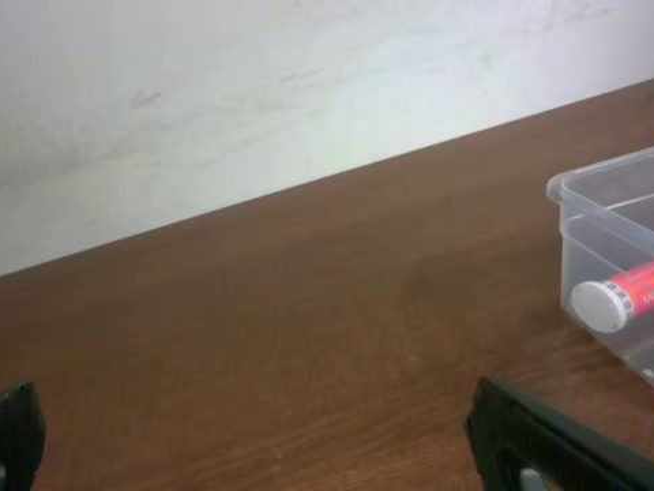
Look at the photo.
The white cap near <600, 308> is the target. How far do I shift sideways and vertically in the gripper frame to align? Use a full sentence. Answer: The sideways and vertical offset from the gripper's axis to the white cap near <600, 308> is 0.213 meters to the right and 0.084 meters down.
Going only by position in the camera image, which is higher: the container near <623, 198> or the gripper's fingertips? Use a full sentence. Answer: The container near <623, 198> is higher in the camera image.
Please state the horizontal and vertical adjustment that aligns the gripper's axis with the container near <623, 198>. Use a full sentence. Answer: To line the gripper up with the container near <623, 198> in its own frame, it should move 0.239 meters to the right and 0.026 meters down.
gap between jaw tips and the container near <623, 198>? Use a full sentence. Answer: From the end effector fingertips to the container near <623, 198> it is 0.314 meters.
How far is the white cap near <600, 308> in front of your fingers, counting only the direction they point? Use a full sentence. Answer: The forward offset of the white cap near <600, 308> from the gripper's fingertips along the gripper's axis is 0.159 meters.
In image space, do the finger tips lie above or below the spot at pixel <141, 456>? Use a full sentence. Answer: In the camera image, the finger tips are above the spot at pixel <141, 456>.
